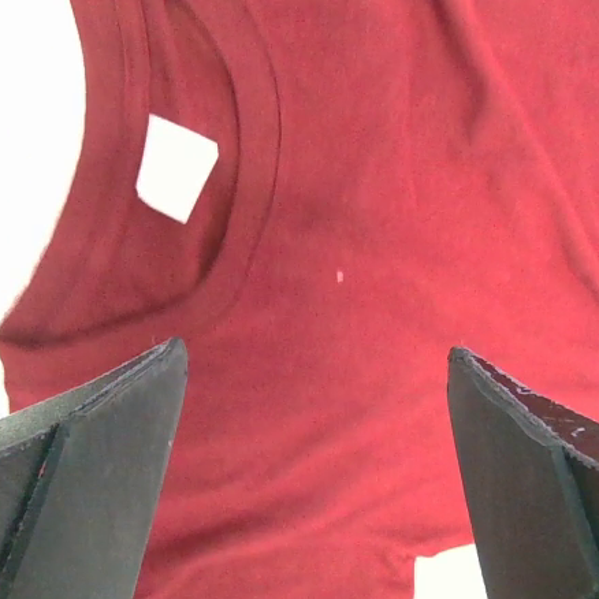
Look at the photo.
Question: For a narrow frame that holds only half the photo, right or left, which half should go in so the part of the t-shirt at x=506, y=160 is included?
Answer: Right

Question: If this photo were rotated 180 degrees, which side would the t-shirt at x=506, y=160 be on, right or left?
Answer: Left

